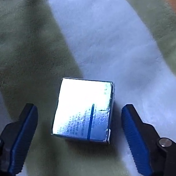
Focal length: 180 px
(1) How long would a straight line from pixel (76, 87) to the small shiny silver-blue box at (85, 110) be in inches? Answer in JSON.
Solution: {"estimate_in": 0.6}
(2) Pixel (51, 32) — depth in inches? Answer in JSON.
Solution: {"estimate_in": 5.4}
(3) How far does the small shiny silver-blue box at (85, 110) lie from the point of view of this shot in inches? Answer in JSON.
Solution: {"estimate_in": 4.2}
(4) Roughly how far is pixel (59, 141) from pixel (137, 135) in the actual scene in inches? Answer in JSON.
Solution: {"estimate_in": 2.6}
